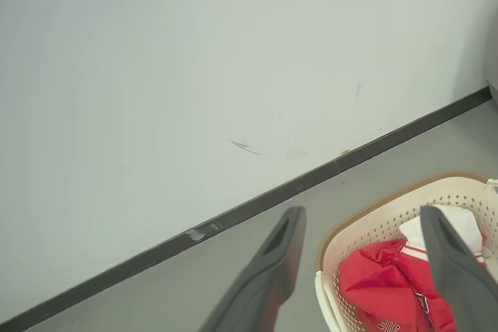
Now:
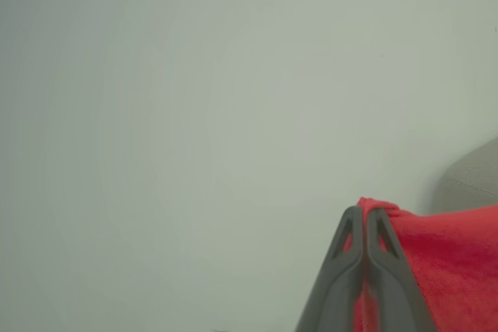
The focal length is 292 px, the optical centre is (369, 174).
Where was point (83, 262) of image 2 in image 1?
[76, 34]
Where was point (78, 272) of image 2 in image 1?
[74, 47]
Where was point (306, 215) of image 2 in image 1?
[336, 10]
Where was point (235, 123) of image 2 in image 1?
out of view
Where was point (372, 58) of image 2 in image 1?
out of view
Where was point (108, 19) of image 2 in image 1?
out of view
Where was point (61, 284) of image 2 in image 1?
[59, 61]
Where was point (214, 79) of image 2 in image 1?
out of view
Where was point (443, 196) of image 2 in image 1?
out of view
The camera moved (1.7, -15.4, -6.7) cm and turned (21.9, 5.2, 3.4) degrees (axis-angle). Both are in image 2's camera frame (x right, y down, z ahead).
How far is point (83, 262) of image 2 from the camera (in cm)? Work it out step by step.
Same point in image 1: (76, 34)
Lens distortion: too large to triangulate
Estimated depth ≈ 42.4 cm
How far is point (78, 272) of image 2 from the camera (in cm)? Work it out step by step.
Same point in image 1: (74, 47)
Lens distortion: too large to triangulate
Estimated depth ≈ 42.5 cm
